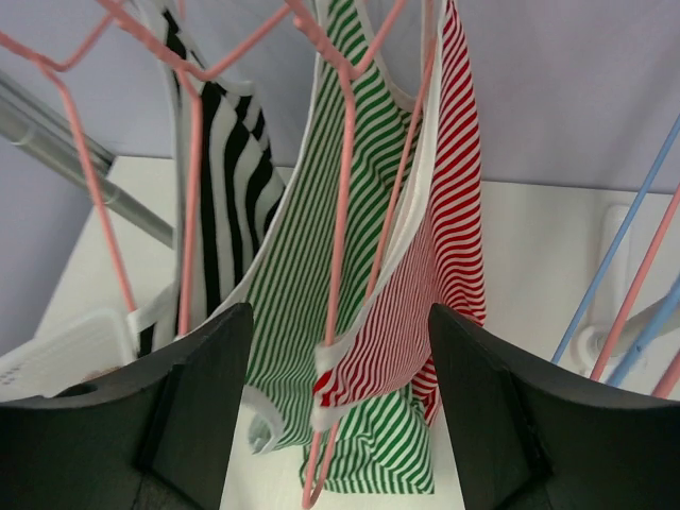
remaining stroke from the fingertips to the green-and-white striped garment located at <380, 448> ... 4.4cm
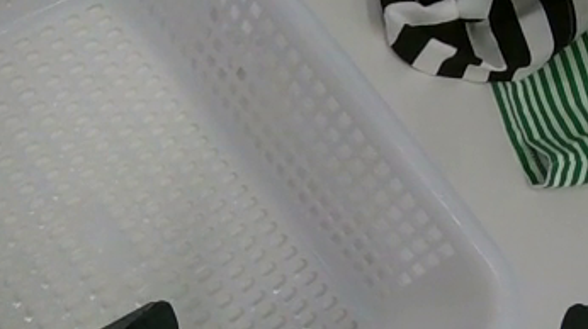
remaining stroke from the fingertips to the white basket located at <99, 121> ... 21.6cm
